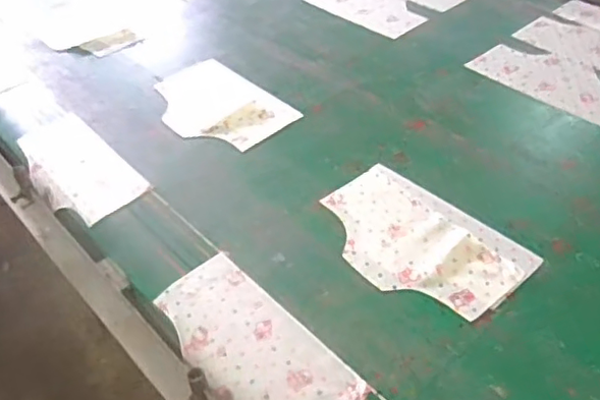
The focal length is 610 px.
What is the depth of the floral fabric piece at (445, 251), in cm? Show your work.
Edges: (325, 196), (503, 300)
Physical size ~ 31.1 cm
Size in pixels = sqrt((503 - 325)**2 + (300 - 196)**2) = 206 px
Distance from the camera = focal length * physical size / size in pixels = 610 * 31.1 / 206 = 92.1 cm
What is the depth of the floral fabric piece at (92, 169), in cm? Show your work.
Edges: (34, 130), (120, 210)
Physical size ~ 21.5 cm
Size in pixels = sqrt((120 - 34)**2 + (210 - 130)**2) = 117 px
Distance from the camera = focal length * physical size / size in pixels = 610 * 21.5 / 117 = 112.1 cm
